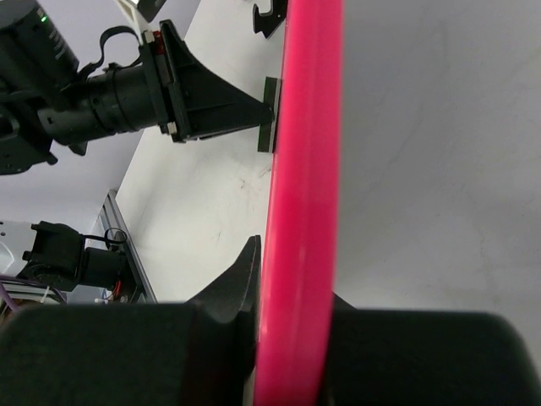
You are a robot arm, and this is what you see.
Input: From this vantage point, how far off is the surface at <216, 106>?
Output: 29.9 cm
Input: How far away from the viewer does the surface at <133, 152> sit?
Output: 80.6 cm
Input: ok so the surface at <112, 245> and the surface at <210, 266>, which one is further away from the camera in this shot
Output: the surface at <112, 245>
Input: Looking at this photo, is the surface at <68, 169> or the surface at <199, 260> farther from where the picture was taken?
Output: the surface at <68, 169>
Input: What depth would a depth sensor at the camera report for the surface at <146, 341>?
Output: 3.1 cm
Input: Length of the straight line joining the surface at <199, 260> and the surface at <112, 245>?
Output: 29.9 cm
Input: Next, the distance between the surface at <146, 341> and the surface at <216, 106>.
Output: 28.9 cm
